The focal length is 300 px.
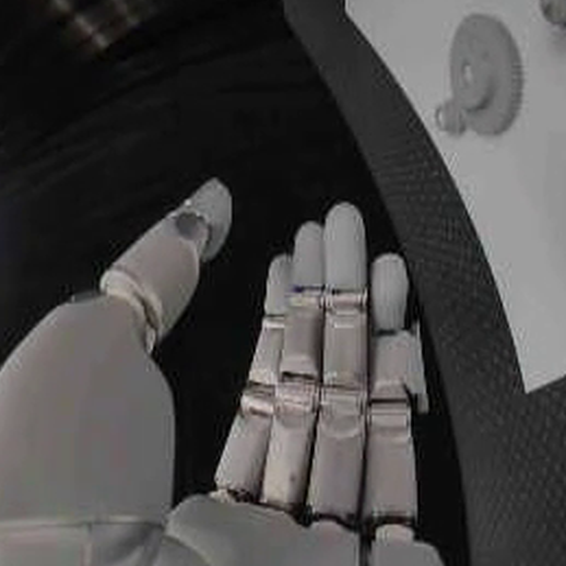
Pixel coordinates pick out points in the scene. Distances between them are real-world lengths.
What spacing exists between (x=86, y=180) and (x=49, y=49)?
672 millimetres

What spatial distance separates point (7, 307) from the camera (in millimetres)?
788

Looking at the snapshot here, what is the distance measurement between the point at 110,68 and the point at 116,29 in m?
0.200

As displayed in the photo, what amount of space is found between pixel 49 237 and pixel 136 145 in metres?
0.459

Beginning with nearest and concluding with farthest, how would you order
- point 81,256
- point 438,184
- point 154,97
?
point 438,184
point 81,256
point 154,97

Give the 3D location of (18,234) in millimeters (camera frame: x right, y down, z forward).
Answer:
(-1113, -209, 933)

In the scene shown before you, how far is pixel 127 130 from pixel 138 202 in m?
0.388

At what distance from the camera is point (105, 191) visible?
3.156 ft

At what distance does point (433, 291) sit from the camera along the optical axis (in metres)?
0.280

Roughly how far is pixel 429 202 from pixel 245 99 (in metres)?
0.987

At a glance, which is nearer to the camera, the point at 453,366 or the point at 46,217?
the point at 453,366

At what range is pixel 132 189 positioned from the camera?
0.948 m

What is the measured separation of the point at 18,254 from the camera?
0.887m

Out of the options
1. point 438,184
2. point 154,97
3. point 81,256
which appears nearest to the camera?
point 438,184

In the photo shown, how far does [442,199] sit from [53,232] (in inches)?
47.65

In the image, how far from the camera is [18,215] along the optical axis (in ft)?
3.232

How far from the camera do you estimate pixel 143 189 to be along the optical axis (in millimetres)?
939

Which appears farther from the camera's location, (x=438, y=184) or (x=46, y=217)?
(x=46, y=217)

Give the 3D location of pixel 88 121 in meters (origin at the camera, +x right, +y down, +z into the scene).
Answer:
(-0.900, -0.677, 1.175)

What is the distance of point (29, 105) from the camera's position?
1149 mm

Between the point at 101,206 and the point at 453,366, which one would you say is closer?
the point at 453,366

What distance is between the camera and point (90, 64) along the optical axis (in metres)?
1.167

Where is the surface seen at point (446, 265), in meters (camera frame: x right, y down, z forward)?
(0.147, -0.015, 0.252)
